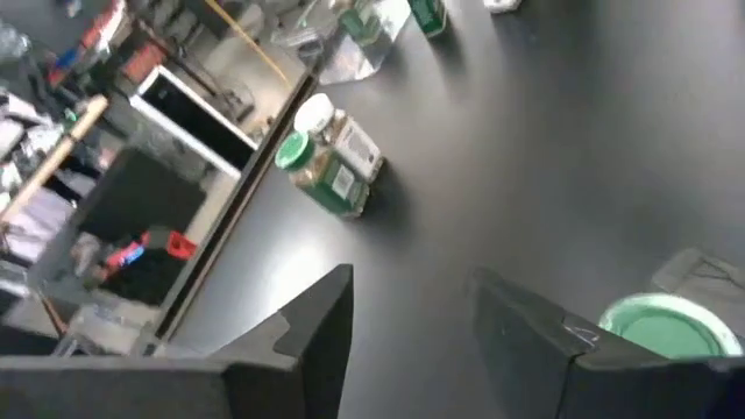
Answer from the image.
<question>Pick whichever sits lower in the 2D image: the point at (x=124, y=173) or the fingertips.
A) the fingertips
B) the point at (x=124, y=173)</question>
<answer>A) the fingertips</answer>
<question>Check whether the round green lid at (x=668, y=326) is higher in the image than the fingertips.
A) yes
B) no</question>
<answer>B) no</answer>
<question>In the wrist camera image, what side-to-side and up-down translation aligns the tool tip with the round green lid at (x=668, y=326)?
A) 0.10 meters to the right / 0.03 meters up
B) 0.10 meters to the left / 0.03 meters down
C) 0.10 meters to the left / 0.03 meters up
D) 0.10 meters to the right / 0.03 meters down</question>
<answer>D) 0.10 meters to the right / 0.03 meters down</answer>
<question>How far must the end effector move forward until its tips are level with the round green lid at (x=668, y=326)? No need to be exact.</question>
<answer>0.02 meters</answer>
